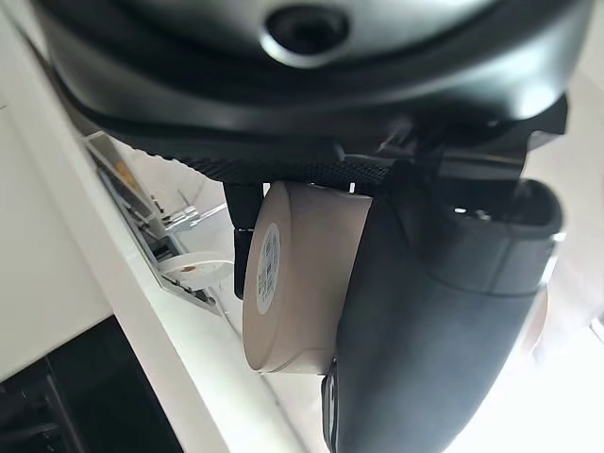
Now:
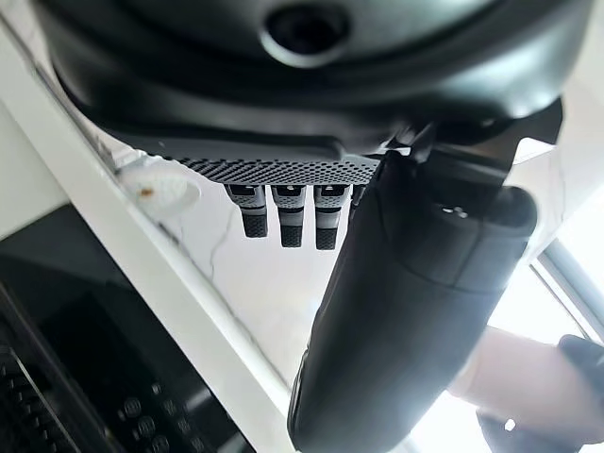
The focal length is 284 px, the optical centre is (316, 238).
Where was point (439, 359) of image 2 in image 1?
on the gripper
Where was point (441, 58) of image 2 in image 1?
on the gripper
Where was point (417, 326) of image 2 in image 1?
on the gripper
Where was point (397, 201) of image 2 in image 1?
on the gripper
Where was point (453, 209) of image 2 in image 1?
on the gripper
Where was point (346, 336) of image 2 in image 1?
on the gripper
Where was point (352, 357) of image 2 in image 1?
on the gripper
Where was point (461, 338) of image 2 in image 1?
on the gripper
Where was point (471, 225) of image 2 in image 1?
on the gripper
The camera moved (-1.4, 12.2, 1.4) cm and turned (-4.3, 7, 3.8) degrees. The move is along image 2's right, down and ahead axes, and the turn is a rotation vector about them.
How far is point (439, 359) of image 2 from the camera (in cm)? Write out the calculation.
In image 1: it moves with the camera, so can't triangulate
Depth ≈ 7.6 cm
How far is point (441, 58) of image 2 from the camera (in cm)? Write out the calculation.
In image 1: it moves with the camera, so can't triangulate
Depth ≈ 4.4 cm
